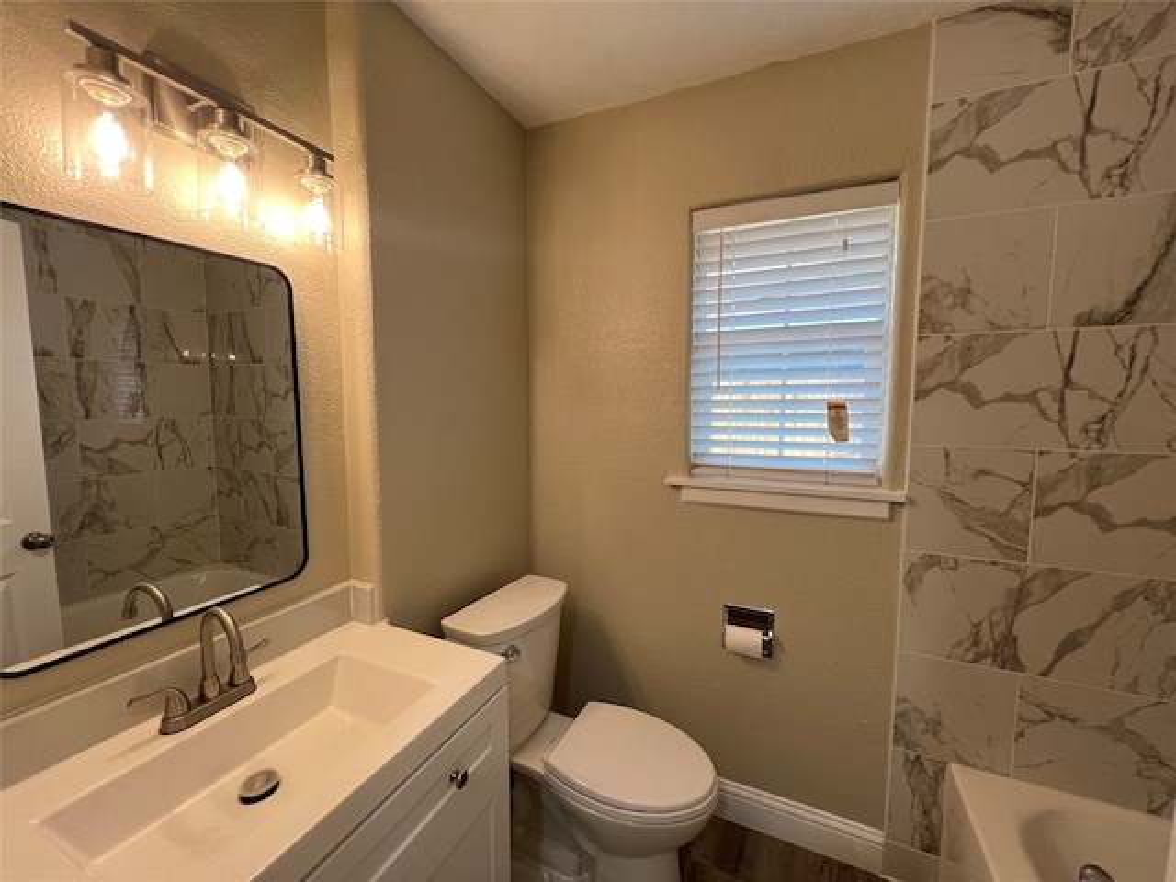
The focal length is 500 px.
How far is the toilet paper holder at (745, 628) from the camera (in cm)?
160.7
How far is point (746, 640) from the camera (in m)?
1.591
